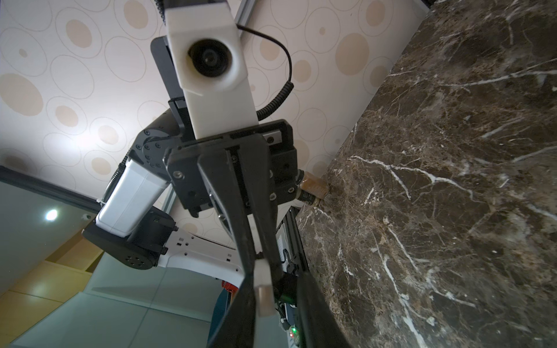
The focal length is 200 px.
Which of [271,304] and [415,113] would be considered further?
[415,113]

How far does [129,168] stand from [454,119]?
0.500 metres

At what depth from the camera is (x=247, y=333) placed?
0.066m

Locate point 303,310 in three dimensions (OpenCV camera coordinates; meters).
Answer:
(0.010, 0.049, 0.075)

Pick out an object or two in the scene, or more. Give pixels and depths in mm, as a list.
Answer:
- white drive [265,289]: 86 mm
- worktop [452,180]: 294 mm

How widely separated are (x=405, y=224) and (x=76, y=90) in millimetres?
876

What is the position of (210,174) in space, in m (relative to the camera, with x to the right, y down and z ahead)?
(-0.042, 0.001, 0.123)

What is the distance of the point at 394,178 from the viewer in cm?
38.8

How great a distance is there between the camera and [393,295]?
303 mm

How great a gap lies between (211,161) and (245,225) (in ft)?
0.155

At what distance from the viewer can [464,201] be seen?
0.269 metres

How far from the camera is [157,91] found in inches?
22.59

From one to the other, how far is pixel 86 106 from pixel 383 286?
33.72 inches

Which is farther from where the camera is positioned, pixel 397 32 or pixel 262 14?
pixel 397 32

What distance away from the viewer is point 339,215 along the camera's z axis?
0.495m

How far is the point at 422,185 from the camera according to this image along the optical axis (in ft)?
1.085

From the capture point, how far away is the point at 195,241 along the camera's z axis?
1.373 ft

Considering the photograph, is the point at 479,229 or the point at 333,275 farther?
the point at 333,275
